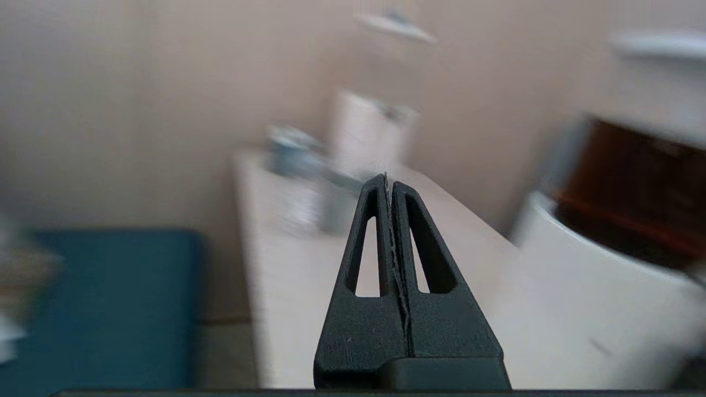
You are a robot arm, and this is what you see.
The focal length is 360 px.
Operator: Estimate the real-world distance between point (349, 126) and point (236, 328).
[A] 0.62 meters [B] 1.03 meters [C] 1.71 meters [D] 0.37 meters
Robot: [B]
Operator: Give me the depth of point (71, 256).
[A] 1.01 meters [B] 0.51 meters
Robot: [A]
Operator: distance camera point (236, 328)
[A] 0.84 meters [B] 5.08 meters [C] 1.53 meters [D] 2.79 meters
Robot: [C]
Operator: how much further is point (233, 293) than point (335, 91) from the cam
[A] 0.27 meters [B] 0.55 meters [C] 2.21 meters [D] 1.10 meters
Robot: [A]
